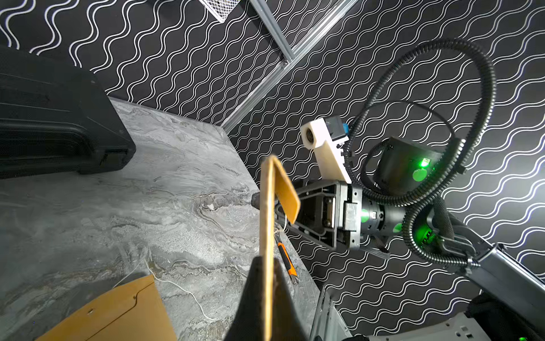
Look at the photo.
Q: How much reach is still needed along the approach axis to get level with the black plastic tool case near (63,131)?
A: roughly 7.4 in
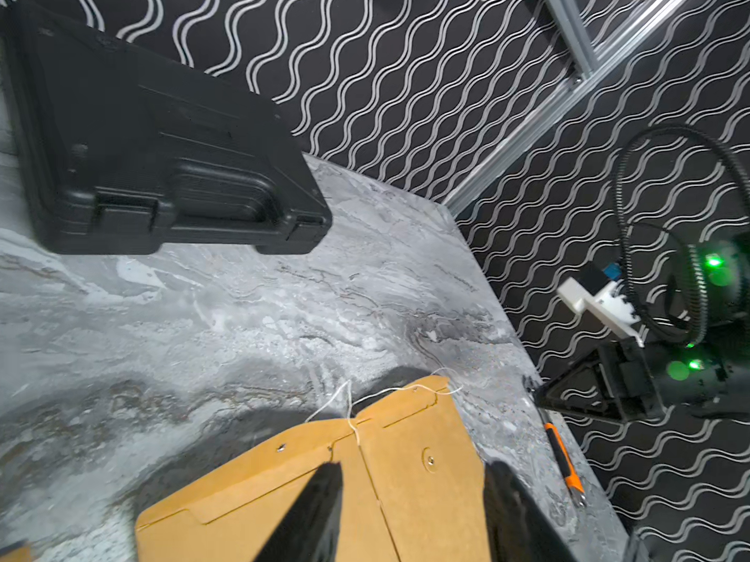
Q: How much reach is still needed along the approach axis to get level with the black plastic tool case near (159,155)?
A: roughly 8.5 in
